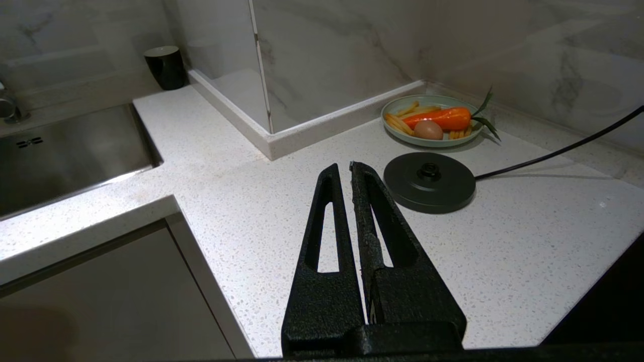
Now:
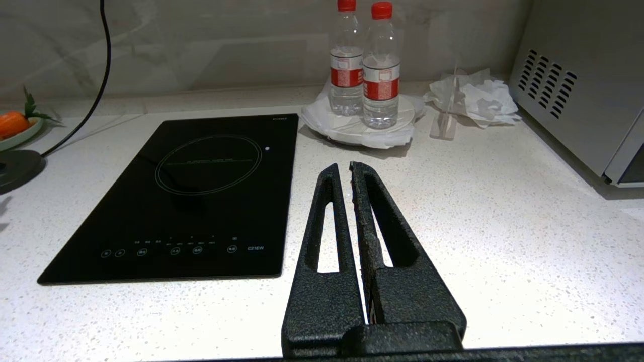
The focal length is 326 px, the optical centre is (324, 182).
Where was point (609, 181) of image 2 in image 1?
out of view
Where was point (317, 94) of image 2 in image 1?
hidden
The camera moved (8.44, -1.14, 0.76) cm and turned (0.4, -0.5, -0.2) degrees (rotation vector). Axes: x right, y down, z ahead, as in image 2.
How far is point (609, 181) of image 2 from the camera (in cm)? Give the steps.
Match in image 1: out of view, so can't triangulate
Depth ≈ 48.1 cm
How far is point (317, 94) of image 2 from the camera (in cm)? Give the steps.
Match in image 1: hidden, so can't triangulate
Depth ≈ 74.2 cm
